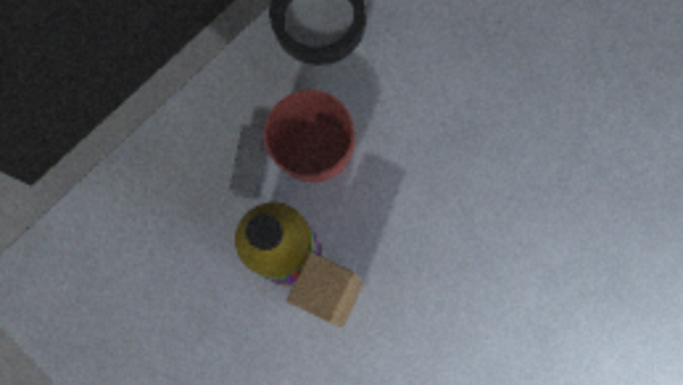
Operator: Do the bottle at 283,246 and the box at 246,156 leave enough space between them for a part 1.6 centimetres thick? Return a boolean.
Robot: true
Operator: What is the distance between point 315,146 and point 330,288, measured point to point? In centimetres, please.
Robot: 20.3 centimetres
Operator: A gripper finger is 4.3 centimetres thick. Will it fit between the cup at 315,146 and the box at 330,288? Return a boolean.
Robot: true
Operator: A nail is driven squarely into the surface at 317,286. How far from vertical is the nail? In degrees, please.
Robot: 0°
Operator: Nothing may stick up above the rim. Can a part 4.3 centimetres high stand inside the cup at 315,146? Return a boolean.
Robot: true
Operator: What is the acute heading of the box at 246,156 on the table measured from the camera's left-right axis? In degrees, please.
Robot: 80°
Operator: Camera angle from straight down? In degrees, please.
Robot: 12°
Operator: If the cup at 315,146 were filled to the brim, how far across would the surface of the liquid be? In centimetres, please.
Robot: 8.1 centimetres
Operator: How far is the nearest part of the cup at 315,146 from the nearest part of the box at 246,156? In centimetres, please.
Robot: 0.9 centimetres
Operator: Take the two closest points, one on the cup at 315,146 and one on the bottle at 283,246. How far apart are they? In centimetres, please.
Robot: 3.4 centimetres
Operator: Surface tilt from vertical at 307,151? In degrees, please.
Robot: 90°
